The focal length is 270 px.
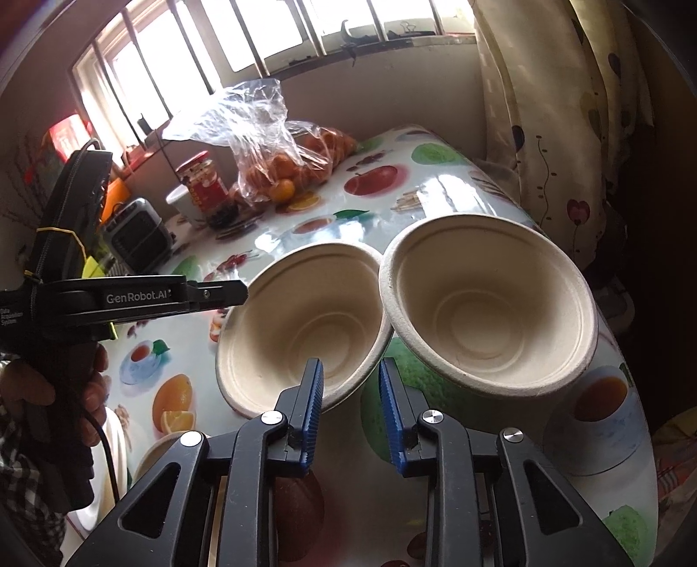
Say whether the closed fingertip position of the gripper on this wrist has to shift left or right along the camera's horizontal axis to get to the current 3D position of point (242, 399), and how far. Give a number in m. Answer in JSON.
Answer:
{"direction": "left", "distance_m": 0.066}

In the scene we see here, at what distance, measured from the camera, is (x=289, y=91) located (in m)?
0.458

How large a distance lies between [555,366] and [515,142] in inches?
14.41

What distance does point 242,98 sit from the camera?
0.358 m

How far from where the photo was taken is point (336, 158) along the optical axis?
425 mm

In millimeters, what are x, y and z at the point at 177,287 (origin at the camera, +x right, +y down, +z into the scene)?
(-82, -4, 111)

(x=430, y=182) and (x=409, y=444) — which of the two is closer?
(x=409, y=444)

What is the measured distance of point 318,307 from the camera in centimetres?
20.5

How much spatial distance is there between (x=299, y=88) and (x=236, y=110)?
0.585 ft

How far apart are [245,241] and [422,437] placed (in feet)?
1.144

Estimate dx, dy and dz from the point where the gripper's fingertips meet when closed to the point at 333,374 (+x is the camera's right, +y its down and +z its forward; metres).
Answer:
(-0.010, 0.016, 0.047)

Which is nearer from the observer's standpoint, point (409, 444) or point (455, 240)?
point (409, 444)

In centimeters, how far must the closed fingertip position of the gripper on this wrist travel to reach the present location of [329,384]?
4.9

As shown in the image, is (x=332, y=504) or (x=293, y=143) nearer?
(x=332, y=504)

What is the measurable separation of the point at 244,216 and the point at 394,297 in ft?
1.262

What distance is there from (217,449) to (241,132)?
0.475 metres

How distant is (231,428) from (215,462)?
13.7 cm

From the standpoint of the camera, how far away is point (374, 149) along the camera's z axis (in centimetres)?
44.4

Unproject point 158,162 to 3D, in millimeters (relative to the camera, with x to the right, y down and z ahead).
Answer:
(-540, -382, 554)

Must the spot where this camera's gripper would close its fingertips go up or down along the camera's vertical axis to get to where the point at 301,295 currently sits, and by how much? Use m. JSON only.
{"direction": "up", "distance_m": 0.037}

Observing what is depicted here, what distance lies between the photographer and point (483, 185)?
0.265m

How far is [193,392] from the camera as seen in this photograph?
0.209 meters

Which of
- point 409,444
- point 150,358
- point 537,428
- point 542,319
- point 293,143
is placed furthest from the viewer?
point 293,143

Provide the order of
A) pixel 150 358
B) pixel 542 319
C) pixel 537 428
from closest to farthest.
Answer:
pixel 537 428 < pixel 542 319 < pixel 150 358

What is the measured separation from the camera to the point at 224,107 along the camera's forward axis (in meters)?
0.359

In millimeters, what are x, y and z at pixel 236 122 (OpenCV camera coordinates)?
(-197, -307, 373)

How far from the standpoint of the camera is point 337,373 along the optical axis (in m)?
0.175
